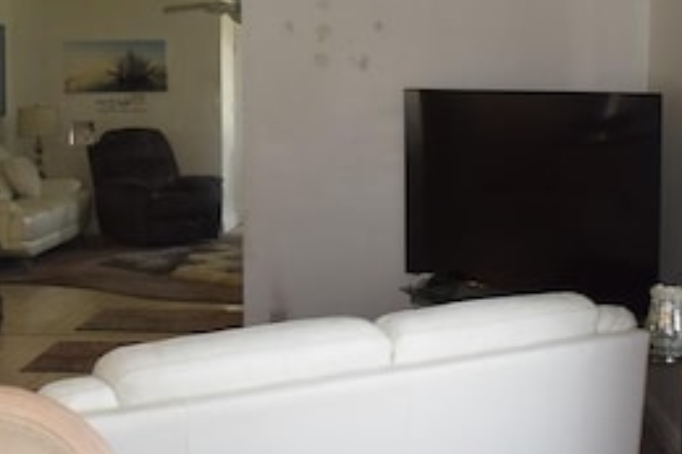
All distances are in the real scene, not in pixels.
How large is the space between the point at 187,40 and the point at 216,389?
9.57 meters

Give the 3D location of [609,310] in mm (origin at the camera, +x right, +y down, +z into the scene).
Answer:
(705, 221, 3399)

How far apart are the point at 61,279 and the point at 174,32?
129 inches

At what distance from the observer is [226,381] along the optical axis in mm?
2737

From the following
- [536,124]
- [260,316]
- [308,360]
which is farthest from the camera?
[260,316]

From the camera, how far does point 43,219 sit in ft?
34.6

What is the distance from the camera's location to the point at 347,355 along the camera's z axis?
2.89 metres

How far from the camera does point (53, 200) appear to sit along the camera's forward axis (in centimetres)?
1100

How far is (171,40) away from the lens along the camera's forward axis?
39.4ft

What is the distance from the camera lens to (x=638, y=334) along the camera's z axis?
3.43 metres

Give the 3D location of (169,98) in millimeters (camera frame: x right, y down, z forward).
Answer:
(-1630, -1216, 12103)

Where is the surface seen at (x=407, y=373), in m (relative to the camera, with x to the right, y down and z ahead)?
(0.15, 0.34, 2.93)

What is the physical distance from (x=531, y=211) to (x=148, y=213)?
6681mm

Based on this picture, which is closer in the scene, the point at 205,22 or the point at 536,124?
the point at 536,124

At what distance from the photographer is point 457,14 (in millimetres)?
5773

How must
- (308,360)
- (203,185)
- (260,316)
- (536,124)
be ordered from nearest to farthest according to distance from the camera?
(308,360) → (536,124) → (260,316) → (203,185)

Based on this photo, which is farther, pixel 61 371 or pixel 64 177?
pixel 64 177

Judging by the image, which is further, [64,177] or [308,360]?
[64,177]

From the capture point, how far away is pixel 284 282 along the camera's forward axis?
5902mm

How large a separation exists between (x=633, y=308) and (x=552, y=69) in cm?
138

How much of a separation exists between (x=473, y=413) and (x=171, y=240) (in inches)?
335

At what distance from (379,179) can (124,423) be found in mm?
3369

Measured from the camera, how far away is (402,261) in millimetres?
5896
